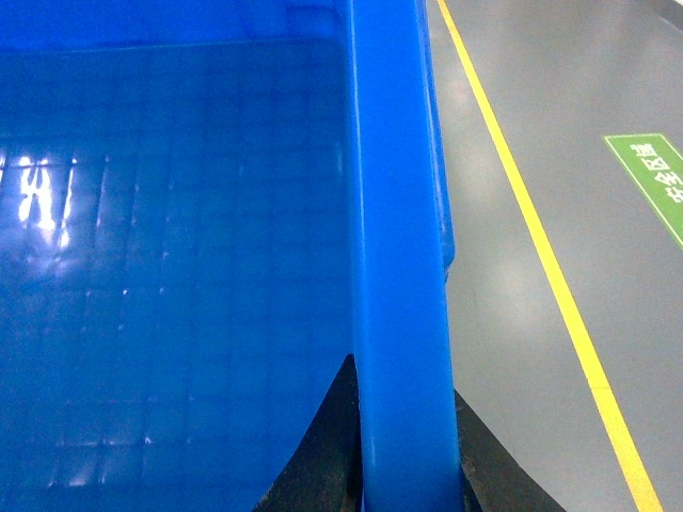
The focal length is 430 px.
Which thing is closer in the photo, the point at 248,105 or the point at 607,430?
the point at 248,105

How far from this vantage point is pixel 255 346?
0.751 feet

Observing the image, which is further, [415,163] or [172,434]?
[172,434]

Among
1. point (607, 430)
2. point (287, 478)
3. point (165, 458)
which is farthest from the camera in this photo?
point (607, 430)

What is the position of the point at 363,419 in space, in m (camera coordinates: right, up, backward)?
(0.002, -0.026, -0.071)

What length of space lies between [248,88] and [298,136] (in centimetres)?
4.7

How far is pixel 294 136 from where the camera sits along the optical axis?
0.26 m

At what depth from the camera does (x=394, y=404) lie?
0.07m

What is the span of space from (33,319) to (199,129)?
146mm

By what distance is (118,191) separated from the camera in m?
0.26

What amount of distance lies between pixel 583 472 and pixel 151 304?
120.1 centimetres

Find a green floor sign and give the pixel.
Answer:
(653, 181)

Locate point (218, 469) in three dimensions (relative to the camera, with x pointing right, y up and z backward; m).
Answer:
(-0.065, -0.102, -0.212)

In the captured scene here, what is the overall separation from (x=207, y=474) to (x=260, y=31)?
0.849 feet

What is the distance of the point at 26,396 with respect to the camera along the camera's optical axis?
22.7 cm

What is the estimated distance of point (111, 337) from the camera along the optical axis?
0.23 meters

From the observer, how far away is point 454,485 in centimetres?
6.8

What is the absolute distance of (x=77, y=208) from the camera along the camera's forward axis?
0.26 meters

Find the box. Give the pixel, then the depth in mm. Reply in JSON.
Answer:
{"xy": [172, 277], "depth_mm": 242}
